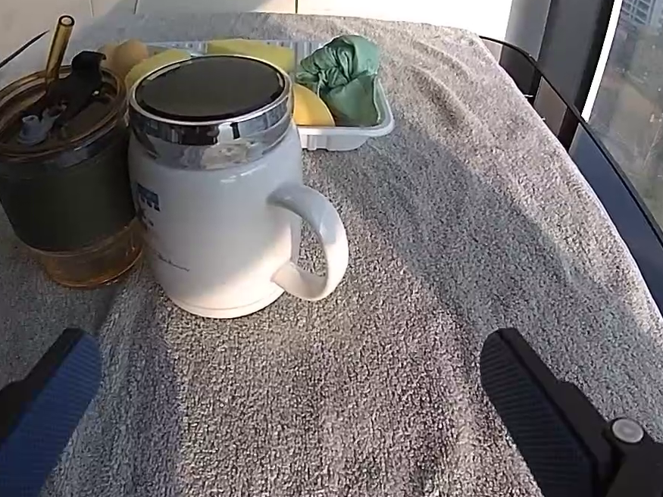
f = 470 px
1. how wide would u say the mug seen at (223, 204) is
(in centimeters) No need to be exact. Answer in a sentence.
A grasp on the mug seen at (223, 204) requires a jaw opening of about 8 cm.
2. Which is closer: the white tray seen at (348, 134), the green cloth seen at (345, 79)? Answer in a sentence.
Between the white tray seen at (348, 134) and the green cloth seen at (345, 79), the lens is nearest to the white tray.
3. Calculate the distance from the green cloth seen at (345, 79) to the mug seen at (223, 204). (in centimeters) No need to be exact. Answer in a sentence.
Between the green cloth seen at (345, 79) and the mug seen at (223, 204), the distance is 23 cm.
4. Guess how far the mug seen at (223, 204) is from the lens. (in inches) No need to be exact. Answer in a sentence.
In this image, the depth of the mug seen at (223, 204) is roughly 8 in.
